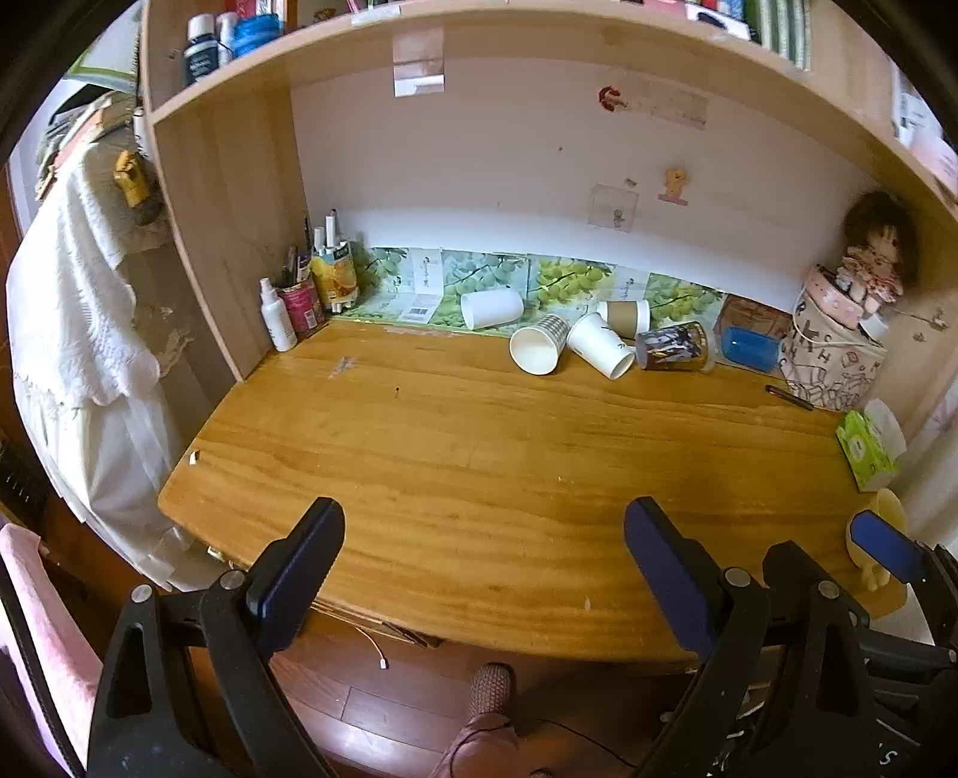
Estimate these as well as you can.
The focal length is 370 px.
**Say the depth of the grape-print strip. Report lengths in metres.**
0.602

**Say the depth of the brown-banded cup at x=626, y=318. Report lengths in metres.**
0.541

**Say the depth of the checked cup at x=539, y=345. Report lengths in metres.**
0.497

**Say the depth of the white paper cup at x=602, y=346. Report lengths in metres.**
0.489

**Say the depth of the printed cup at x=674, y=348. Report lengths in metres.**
0.482

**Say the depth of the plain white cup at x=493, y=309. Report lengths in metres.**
0.571

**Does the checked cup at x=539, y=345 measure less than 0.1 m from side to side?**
yep

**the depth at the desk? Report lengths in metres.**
0.424

